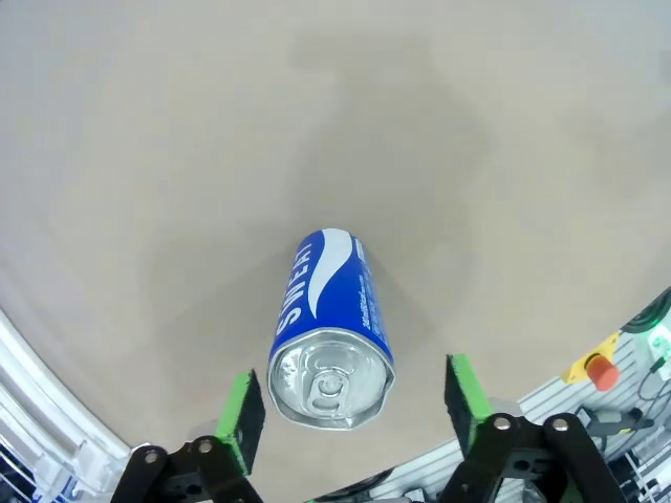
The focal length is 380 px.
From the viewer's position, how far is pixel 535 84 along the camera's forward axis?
8.83 inches

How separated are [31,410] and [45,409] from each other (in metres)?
0.039

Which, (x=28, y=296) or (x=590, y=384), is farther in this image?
(x=590, y=384)

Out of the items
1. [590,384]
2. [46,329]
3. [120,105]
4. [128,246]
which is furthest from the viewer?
[590,384]

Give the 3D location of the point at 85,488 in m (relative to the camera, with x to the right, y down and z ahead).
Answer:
(-0.277, 0.234, 0.292)

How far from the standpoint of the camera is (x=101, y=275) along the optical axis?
265 mm

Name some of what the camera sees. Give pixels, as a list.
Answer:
- can (326, 310)

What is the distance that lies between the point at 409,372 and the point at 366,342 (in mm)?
179

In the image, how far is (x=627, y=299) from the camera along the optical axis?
0.971 ft

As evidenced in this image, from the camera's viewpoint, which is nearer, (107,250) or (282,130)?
(282,130)

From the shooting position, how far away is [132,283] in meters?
0.269

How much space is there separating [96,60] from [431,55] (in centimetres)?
23.6

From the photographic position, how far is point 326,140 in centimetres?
23.7

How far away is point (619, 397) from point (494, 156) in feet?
1.907

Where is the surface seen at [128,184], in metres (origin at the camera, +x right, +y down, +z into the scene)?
(-0.155, -0.063, 0.240)

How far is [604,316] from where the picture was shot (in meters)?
0.301

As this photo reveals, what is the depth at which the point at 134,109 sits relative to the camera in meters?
0.220

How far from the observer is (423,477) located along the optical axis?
0.567m
